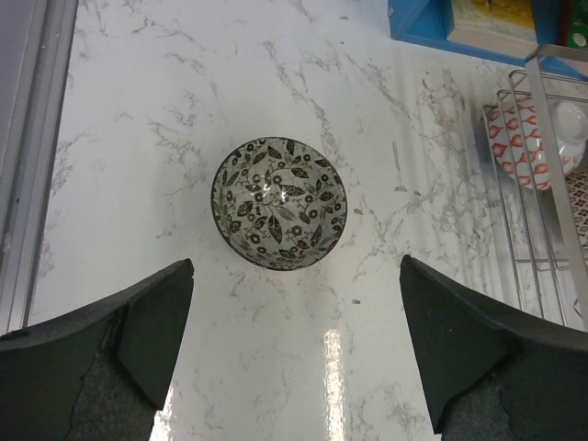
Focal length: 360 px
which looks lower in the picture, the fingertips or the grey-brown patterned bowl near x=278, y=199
the fingertips

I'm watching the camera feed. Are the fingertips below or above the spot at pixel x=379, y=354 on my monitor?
above

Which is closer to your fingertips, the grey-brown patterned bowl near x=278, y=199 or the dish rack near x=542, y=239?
the grey-brown patterned bowl

